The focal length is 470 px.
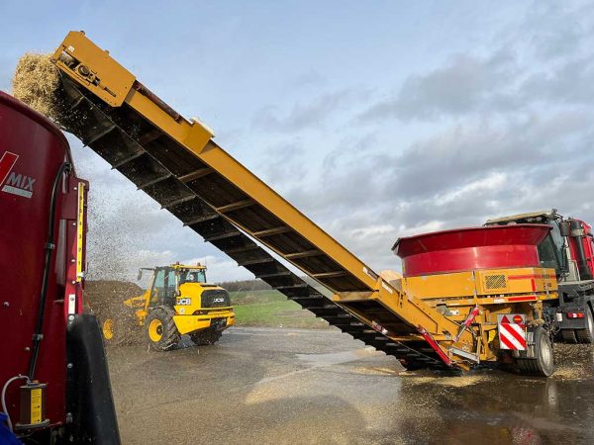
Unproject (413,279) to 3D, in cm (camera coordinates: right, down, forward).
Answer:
(198, 97, 794)

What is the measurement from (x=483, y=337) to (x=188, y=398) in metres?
4.53

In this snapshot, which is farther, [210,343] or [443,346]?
[210,343]

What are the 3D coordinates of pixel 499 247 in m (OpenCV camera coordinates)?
(3.16, 0.39, 7.30)

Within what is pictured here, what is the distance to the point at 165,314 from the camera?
1221cm

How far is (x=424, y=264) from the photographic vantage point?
7801 mm

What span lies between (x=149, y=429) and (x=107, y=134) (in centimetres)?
329

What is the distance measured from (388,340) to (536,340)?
223 cm

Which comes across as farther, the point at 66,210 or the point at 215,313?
the point at 215,313

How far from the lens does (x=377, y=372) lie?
8320 millimetres

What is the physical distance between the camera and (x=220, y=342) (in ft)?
46.6

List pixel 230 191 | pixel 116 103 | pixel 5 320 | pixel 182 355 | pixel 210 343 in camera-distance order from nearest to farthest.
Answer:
1. pixel 5 320
2. pixel 116 103
3. pixel 230 191
4. pixel 182 355
5. pixel 210 343

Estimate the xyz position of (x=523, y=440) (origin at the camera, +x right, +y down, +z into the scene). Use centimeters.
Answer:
(219, 211, 453)

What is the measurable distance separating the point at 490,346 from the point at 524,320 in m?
0.68

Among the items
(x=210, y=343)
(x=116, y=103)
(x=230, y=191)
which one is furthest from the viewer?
(x=210, y=343)

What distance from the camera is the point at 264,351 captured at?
11680mm

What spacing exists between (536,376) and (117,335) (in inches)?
406

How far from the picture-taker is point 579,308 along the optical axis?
995 cm

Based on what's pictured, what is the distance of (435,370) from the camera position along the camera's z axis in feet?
26.7

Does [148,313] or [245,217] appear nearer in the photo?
[245,217]

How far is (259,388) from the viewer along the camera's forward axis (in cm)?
731

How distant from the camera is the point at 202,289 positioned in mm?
12398

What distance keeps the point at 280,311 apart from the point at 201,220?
2233 centimetres
